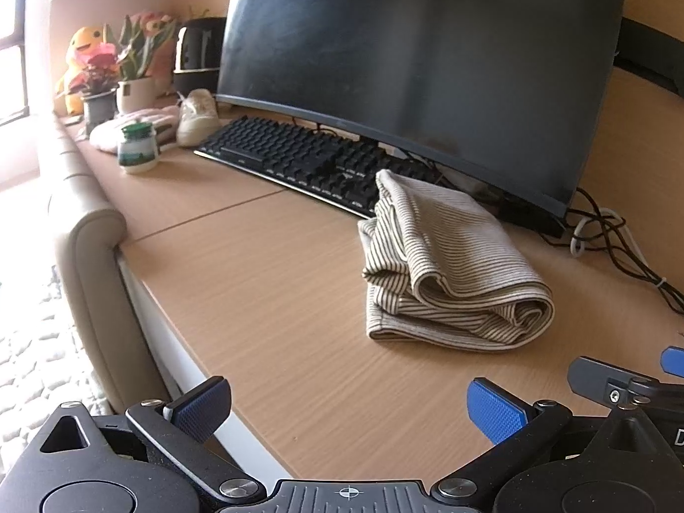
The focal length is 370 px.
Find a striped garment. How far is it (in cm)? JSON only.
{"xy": [446, 277], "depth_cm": 29.1}
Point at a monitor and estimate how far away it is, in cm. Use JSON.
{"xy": [480, 69], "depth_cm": 36.0}
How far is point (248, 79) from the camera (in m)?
0.628
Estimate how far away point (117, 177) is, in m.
0.565
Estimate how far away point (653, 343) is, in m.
0.342
